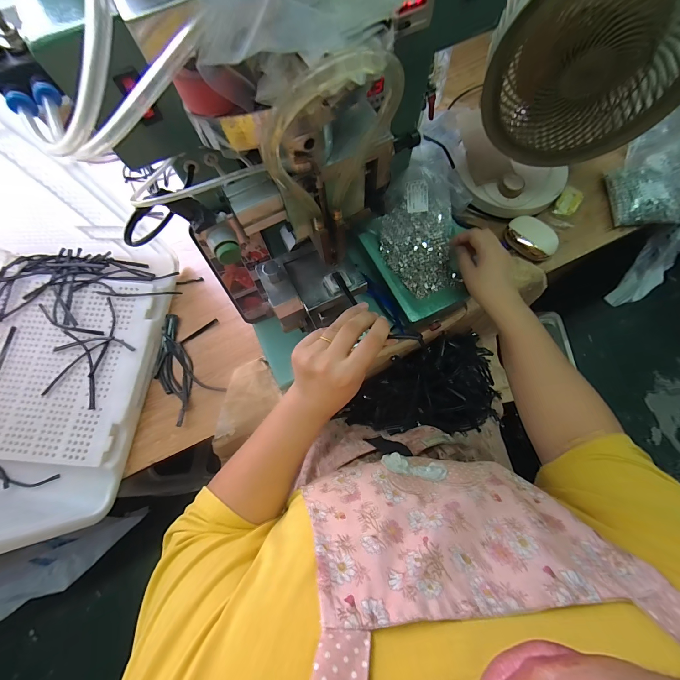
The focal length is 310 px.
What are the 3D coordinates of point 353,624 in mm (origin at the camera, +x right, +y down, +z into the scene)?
(8, 167, 183)

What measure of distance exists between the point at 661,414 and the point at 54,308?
186.3 centimetres

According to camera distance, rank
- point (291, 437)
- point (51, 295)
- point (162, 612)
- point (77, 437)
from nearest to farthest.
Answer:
point (162, 612) < point (291, 437) < point (77, 437) < point (51, 295)

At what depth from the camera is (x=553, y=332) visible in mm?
979

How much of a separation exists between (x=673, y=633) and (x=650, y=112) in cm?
52.2

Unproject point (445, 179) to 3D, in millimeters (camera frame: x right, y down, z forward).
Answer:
(166, -253, 491)

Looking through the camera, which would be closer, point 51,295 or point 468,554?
point 468,554

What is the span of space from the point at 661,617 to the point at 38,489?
682mm

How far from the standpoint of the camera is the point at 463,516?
25.4 centimetres

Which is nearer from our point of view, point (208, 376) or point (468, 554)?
point (468, 554)

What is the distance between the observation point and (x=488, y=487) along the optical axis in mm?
285

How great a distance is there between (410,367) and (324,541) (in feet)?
1.151

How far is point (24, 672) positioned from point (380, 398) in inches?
58.32

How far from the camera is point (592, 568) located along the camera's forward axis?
0.219m

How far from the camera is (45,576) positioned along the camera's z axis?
73.5 centimetres

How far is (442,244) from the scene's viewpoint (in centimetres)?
48.2

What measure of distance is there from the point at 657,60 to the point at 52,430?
917mm

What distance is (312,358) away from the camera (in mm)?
280

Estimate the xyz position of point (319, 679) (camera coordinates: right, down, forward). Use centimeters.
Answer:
(-1.0, 17.2, 15.8)

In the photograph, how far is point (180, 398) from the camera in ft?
1.621

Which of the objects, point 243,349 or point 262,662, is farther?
point 243,349

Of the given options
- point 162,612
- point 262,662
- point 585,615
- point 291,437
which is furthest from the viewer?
point 291,437

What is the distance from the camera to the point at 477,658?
0.569 feet
